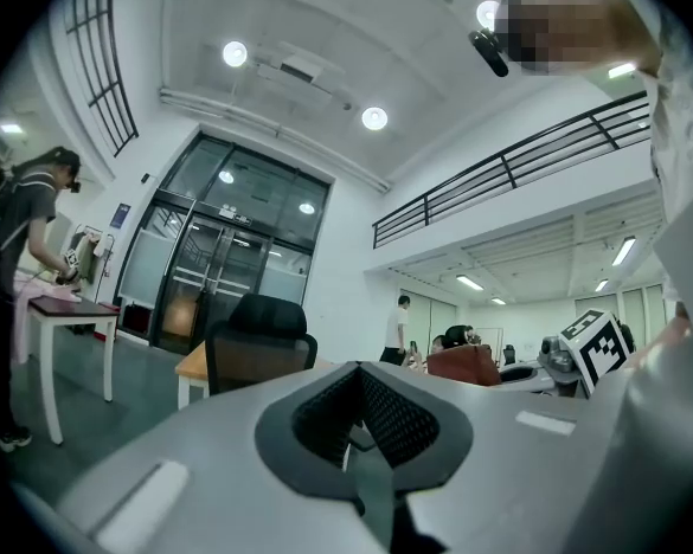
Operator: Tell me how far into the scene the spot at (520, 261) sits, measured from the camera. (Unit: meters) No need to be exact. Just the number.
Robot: 2.6
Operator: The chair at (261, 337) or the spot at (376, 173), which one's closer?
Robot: chair at (261, 337)
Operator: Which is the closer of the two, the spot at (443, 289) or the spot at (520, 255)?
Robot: spot at (520, 255)
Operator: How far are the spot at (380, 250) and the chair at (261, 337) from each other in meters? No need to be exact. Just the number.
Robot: 3.3
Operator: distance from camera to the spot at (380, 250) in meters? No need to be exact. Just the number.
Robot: 3.7
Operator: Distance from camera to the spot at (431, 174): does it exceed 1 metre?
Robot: yes
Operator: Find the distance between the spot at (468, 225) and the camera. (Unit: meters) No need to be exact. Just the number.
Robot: 2.0
